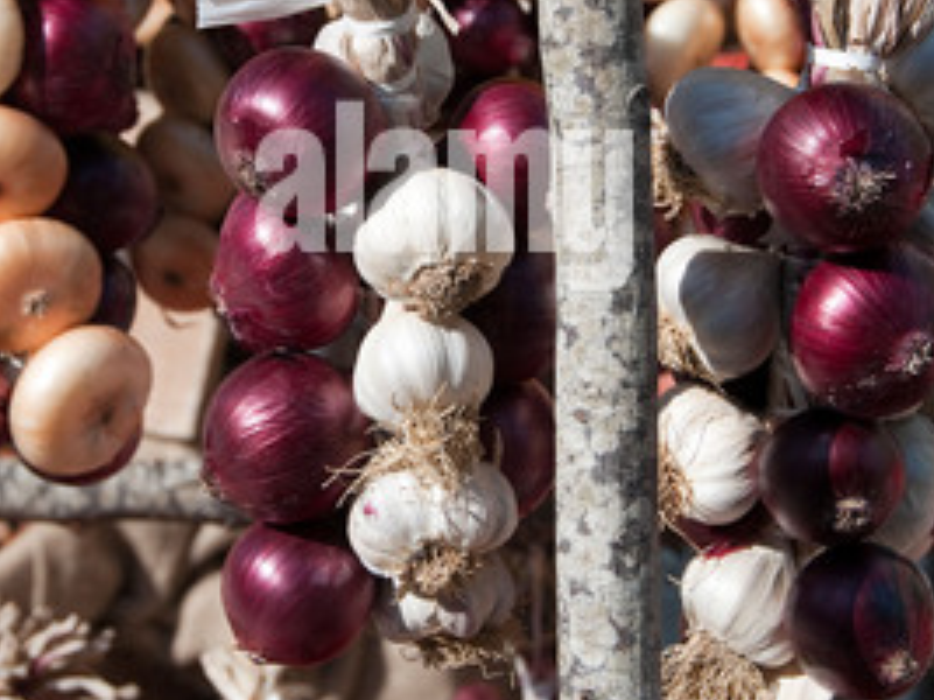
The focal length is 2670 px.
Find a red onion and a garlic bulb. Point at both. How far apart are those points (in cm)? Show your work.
Red onion: at (844, 166), depth ≈ 92.0 cm
Garlic bulb: at (428, 523), depth ≈ 94.4 cm
Difference across the image ≈ 19.1 cm
Depth difference = 94.4 - 92.0 = 2.4 cm
Straight-line distance = √(difference across the image² + depth difference²) = √(19.1² + 2.4²) = 19.3 cm
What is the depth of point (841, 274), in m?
0.953
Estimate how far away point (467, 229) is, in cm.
93.0
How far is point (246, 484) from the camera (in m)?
0.973
